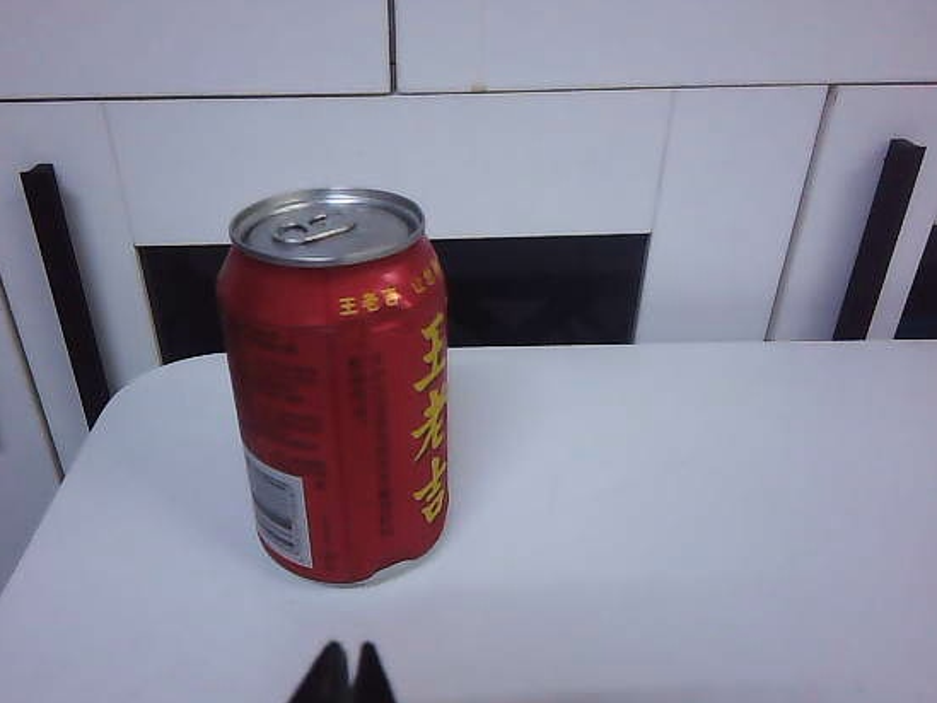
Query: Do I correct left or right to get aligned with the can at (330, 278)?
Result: Going by the photo, left.
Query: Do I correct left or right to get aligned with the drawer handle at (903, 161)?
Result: Going by the photo, right.
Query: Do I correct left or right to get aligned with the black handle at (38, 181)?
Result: Going by the photo, left.
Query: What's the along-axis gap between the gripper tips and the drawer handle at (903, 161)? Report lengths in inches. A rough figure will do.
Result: The drawer handle at (903, 161) is 12 inches ahead.
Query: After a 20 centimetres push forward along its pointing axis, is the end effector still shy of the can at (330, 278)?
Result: no
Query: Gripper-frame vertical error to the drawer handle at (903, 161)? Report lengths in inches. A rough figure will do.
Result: You'd move 1 inch down.
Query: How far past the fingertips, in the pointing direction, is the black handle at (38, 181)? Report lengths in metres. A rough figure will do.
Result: Roughly 0.28 metres ahead of the tips.
